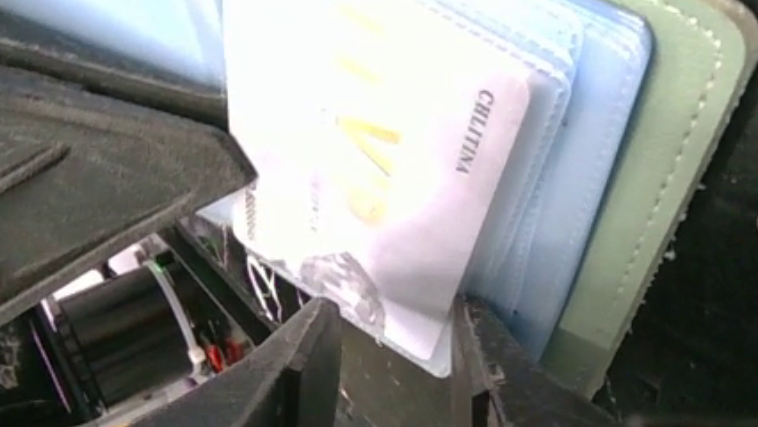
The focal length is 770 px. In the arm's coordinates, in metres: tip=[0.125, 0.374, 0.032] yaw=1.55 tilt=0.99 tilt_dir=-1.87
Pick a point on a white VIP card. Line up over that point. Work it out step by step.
White VIP card: at (376, 89)
Going straight down, the gripper lands at: (406, 307)
Error right in the picture: about -0.003 m
Error up in the picture: about 0.046 m
Picture right, in the arm's axes = (cos(yaw), sin(yaw)) = (cos(1.55), sin(1.55)) = (0.021, 1.000)
Picture up, in the arm's axes = (-sin(yaw), cos(yaw)) = (-1.000, 0.021)
Move = error right * picture right + error up * picture up = -0.003 * (0.021, 1.000) + 0.046 * (-1.000, 0.021) = (-0.046, -0.002) m
Goal = tip + move = (0.125, 0.374) + (-0.046, -0.002) = (0.079, 0.372) m
Length of the move = sqrt((-0.046)^2 + (-0.002)^2) = 0.046 m
Lined up already (within 0.02 m)? 0.046 >= 0.02, so no
